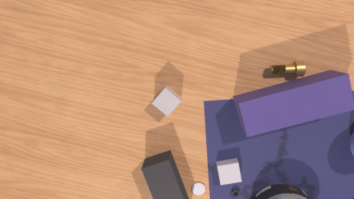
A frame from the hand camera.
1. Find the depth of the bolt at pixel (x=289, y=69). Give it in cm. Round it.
~37 cm
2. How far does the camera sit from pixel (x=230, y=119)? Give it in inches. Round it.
~16 in
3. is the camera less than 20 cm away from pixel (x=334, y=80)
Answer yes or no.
no
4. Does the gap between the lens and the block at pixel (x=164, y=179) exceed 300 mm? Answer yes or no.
yes
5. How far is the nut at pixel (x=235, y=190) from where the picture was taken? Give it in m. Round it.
~0.41 m
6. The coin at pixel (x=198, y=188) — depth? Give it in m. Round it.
~0.41 m
